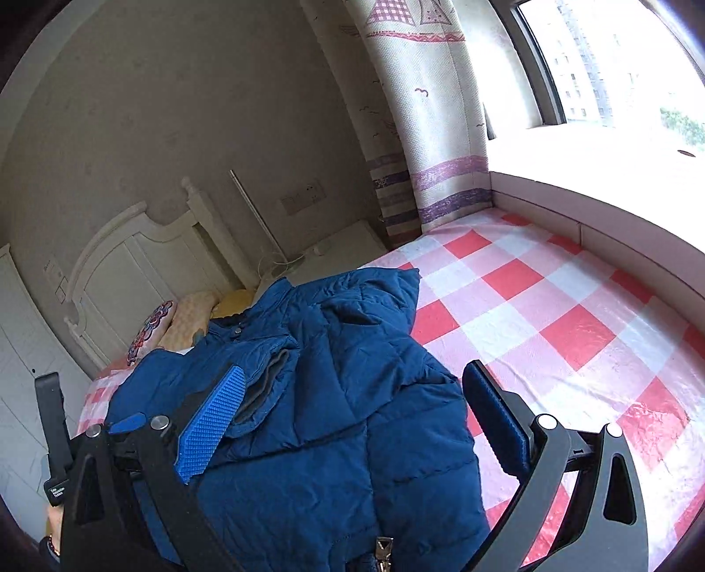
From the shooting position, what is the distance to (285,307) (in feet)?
1.31

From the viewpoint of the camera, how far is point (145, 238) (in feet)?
3.21

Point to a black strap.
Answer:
(56, 491)

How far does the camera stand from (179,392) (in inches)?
11.68

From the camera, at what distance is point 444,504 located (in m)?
0.11

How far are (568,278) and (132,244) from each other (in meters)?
1.51

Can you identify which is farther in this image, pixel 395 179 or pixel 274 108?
pixel 274 108

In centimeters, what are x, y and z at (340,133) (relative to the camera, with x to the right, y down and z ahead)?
(-5.5, -61.9, 95.0)

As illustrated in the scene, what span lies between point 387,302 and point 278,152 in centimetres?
94.1

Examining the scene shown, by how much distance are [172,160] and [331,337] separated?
1.15 metres

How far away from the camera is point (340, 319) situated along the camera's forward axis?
0.29 m

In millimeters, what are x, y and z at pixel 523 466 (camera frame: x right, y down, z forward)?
(48, 50, 54)

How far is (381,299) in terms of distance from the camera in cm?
28.6

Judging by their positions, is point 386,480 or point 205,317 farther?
point 205,317

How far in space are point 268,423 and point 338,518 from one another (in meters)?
0.12

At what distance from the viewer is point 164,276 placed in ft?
3.54

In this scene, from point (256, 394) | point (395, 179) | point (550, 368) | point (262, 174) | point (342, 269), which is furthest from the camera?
point (262, 174)

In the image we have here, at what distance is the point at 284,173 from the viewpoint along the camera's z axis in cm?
100.2
